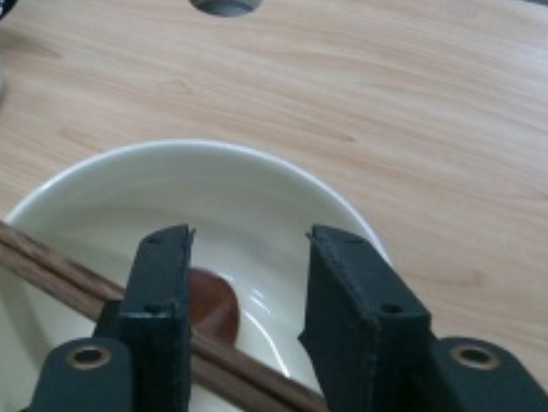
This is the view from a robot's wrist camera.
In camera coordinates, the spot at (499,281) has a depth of 25 centimeters.
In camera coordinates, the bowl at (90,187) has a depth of 17 centimeters.
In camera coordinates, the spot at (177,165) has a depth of 18 centimeters.
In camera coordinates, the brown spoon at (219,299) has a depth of 20 centimeters.
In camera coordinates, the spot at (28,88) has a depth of 29 centimeters.
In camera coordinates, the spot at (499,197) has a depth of 28 centimeters.
